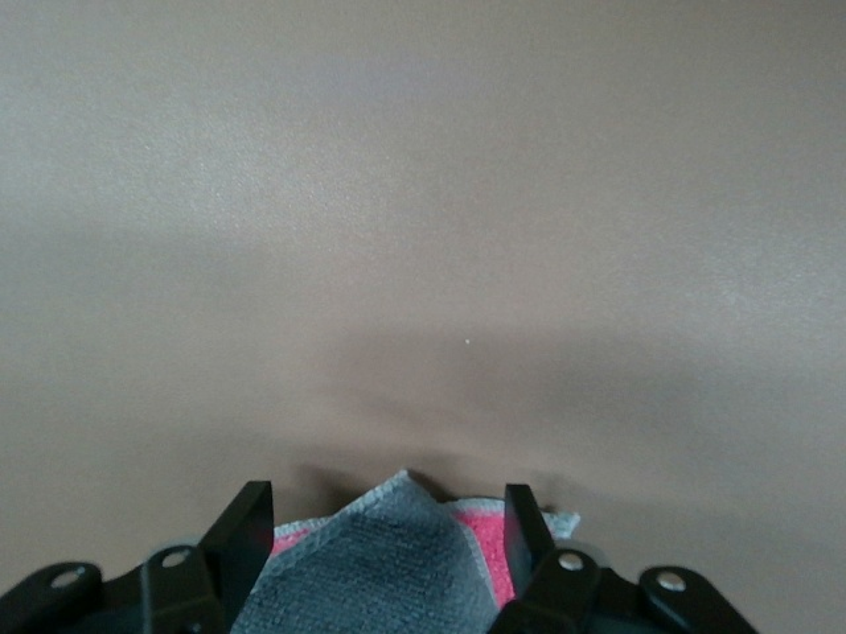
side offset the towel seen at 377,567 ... 0.4 cm left
